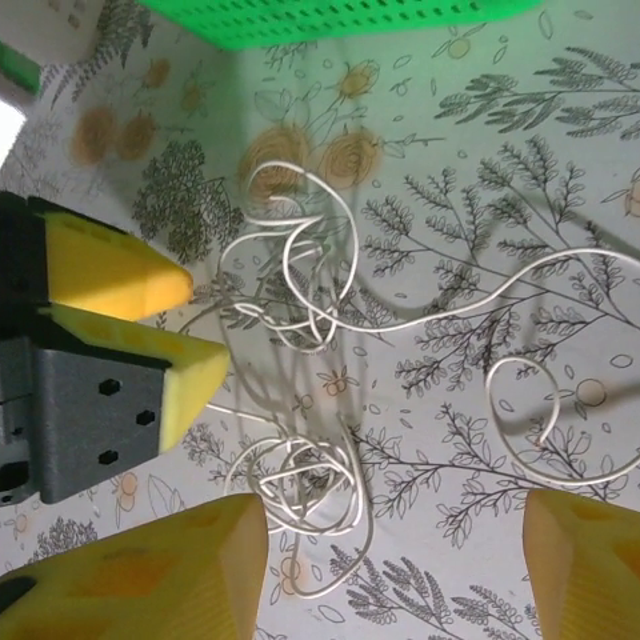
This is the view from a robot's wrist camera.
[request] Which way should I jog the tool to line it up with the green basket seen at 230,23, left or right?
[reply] left
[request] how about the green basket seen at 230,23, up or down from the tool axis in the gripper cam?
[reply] up
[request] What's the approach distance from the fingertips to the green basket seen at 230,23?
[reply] around 19.6 cm
